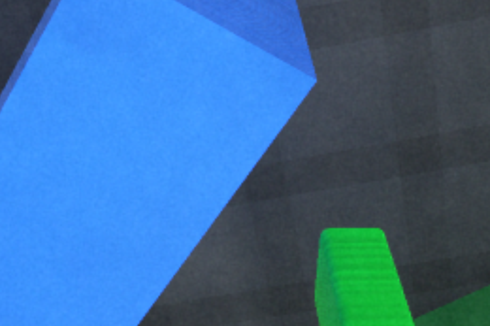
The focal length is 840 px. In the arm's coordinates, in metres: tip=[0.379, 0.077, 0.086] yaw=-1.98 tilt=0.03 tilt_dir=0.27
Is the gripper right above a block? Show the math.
Block: pixel (123, 127)
Spot straight below the gripper: (142, 200)
Offset right in the picture ≈ -0.003 m
Offset up in the picture ≈ 0.017 m
Picture right, in the arm's axes = (cos(yaw), sin(yaw)) = (cos(-1.98), sin(-1.98)) = (-0.398, -0.917)
Picture up, in the arm's axes = (-sin(yaw), cos(yaw)) = (0.917, -0.398)
Move = offset right · picture right + offset up · picture up = -0.003 · (-0.398, -0.917) + 0.017 · (0.917, -0.398) = (0.017, -0.004) m
Target = tip + move = (0.379, 0.077) + (0.017, -0.004) = (0.396, 0.073) m
Length of the move = √(0.017² + (-0.004)²) = 0.017 m
Lined up (within 0.02 m)? 0.017 < 0.02, so yes
